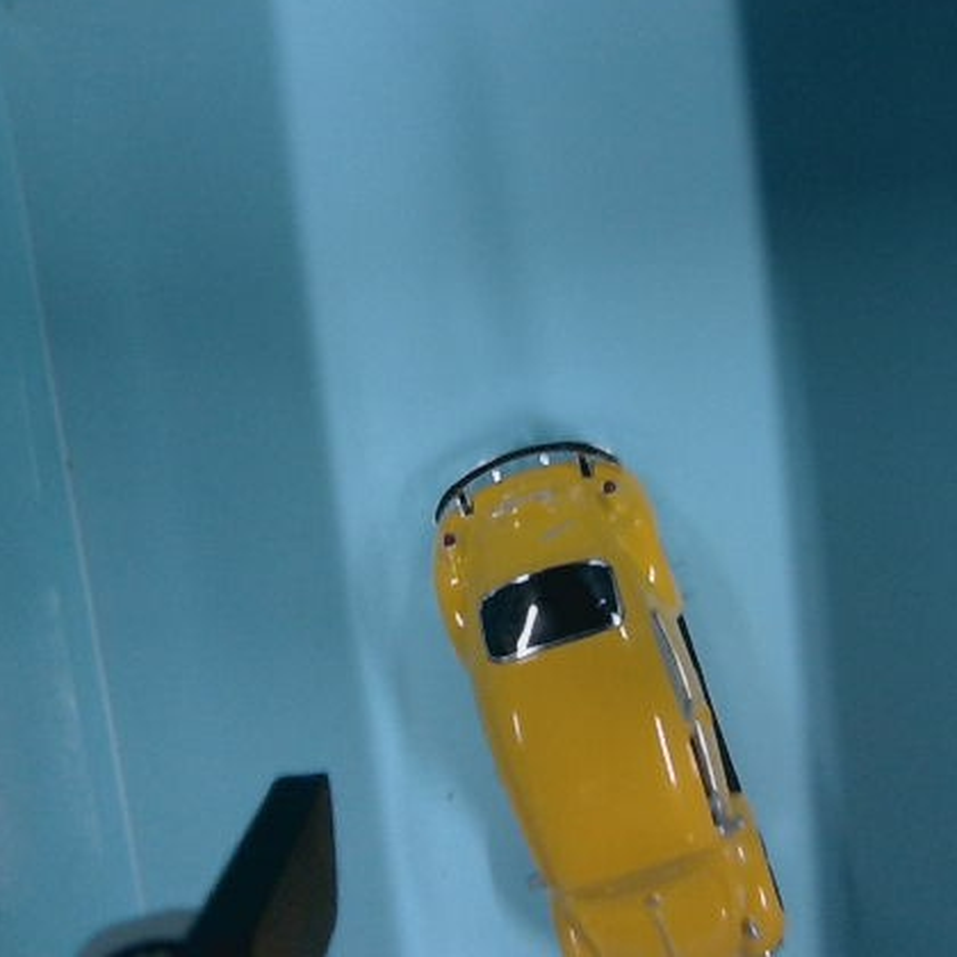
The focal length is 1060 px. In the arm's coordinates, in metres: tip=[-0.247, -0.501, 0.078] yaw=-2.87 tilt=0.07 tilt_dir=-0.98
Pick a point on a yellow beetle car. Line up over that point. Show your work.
Yellow beetle car: at (552, 575)
Spot straight below the gripper: (638, 714)
Gap right in the image ≈ -0.015 m
Gap up in the image ≈ 0.025 m
Image right, in the arm's axes = (cos(yaw), sin(yaw)) = (cos(-2.87), sin(-2.87)) = (-0.963, -0.268)
Image up, in the arm's axes = (-sin(yaw), cos(yaw)) = (0.268, -0.963)
Move = gap right * image right + gap up * image up = -0.015 * (-0.963, -0.268) + 0.025 * (0.268, -0.963) = (0.021, -0.020) m
Goal = tip + move = (-0.247, -0.501) + (0.021, -0.020) = (-0.226, -0.521) m
Length of the move = sqrt(0.021^2 + (-0.020)^2) = 0.029 m
Lined up before the move (within 0.02 m)? 0.029 >= 0.02, so no
